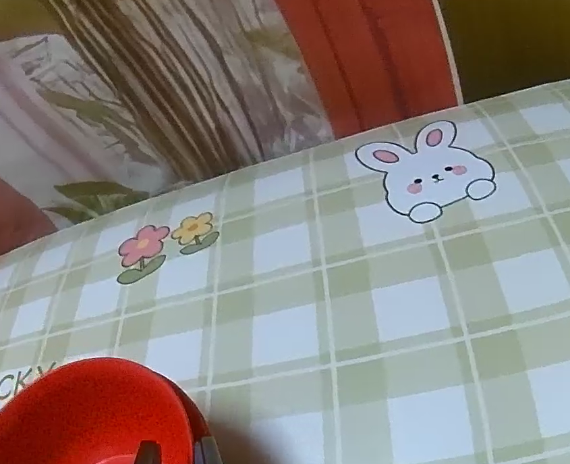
Query: camera to the point at (146, 21) distance pls
Report lengths in millimeters. Roughly is fine.
Result: 331
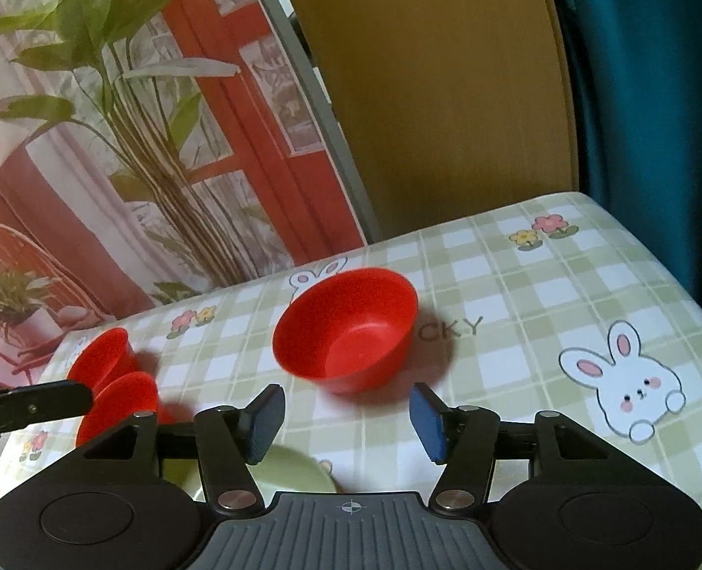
Query: camera to the point at (285, 57) distance pls
Report lengths in millimeters. Roughly is fine.
Result: 345
